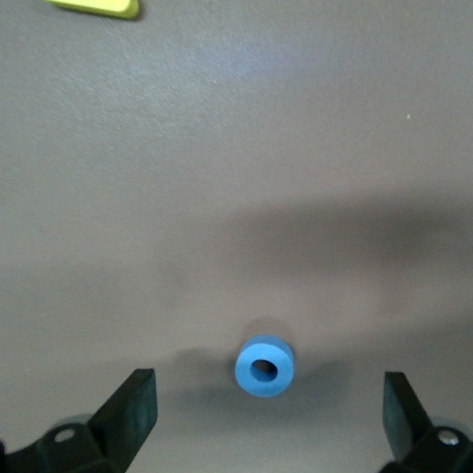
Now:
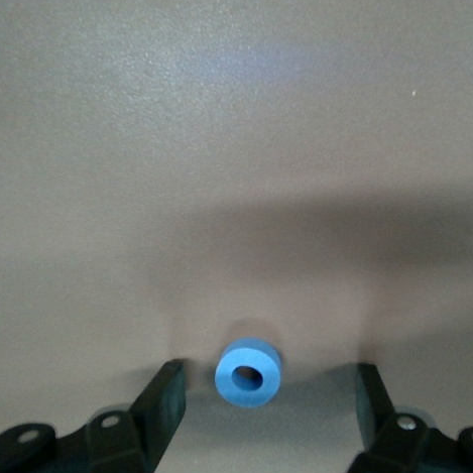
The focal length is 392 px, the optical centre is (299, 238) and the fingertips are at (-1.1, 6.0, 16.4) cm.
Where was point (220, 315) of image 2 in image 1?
[238, 313]
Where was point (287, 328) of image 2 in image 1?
[299, 325]
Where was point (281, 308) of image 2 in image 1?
[293, 307]
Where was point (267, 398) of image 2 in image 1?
[282, 389]
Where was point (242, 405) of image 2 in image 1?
[260, 395]
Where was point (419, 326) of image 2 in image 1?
[418, 321]
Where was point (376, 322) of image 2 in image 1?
[379, 318]
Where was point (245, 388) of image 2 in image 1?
[262, 380]
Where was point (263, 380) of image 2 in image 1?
[278, 372]
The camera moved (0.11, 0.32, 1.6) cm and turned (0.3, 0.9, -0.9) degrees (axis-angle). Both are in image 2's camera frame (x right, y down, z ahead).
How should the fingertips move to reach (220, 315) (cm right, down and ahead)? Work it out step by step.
Match in image 1: (238, 313)
Lens distortion: small
Corrected for the turn = (238, 313) rotated by (-0.3, -0.9, 0.9) degrees = (230, 314)
Disparity in x = 230 - 220 = 10 px
Pixels from centre = 230 - 299 = -69 px
Depth = (focal length * move right - pixels from centre * move ahead) / disparity = (392 * 0.11 - (-69) * 1.6) / 10 = (43.12 - (-110.4)) / 10 = 153.52 / 10 = 15.4 cm
Right of the camera = (x - centre x) * depth / focal length = (220 - 299) * 15.4 / 392 = -3.1 cm
Down from the camera = (y - centre y) * depth / focal length = (315 - 238) * 15.4 / 392 = 3.0 cm
From the fingertips = (right, down, depth) - fingertips = (-3.1, 3.0, 15.4) - (-1.1, 6.0, 16.4) = (-2.0, -3.0, -1.0) cm
Would closing now pinch that exact spot? no
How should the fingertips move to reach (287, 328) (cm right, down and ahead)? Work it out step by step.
Match in image 1: (299, 325)
Lens distortion: small
Corrected for the turn = (299, 325) rotated by (-0.3, -0.9, 0.9) degrees = (291, 327)
Disparity in x = 291 - 287 = 4 px, too small to triangulate
Depth by eye ~ 14.8 cm
Right of the camera = (x - centre x) * depth / focal length = (287 - 299) * 14.8 / 392 = -0.5 cm
Down from the camera = (y - centre y) * depth / focal length = (328 - 238) * 14.8 / 392 = 3.4 cm
From the fingertips = (right, down, depth) - fingertips = (-0.5, 3.4, 14.8) - (-1.1, 6.0, 16.4) = (0.6, -2.6, -1.6) cm
Would closing now pinch that exact spot? no
